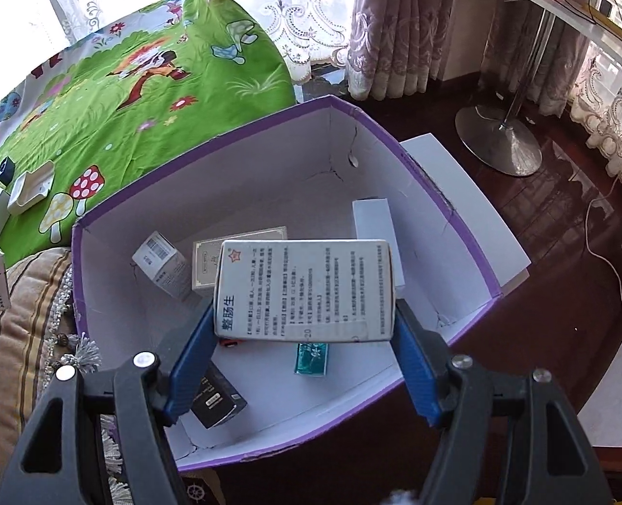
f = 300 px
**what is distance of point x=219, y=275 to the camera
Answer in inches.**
The depth of point x=219, y=275 is 4.4 in.

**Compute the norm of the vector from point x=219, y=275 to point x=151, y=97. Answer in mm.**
The vector from point x=219, y=275 to point x=151, y=97 has a length of 349 mm.

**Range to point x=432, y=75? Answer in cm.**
Relative to the camera, point x=432, y=75 sits at a depth of 102.8 cm.

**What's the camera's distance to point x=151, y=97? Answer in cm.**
From the lens, point x=151, y=97 is about 31.7 cm away.

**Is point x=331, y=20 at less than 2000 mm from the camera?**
Yes

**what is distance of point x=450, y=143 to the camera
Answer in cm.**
The depth of point x=450, y=143 is 102.1 cm.

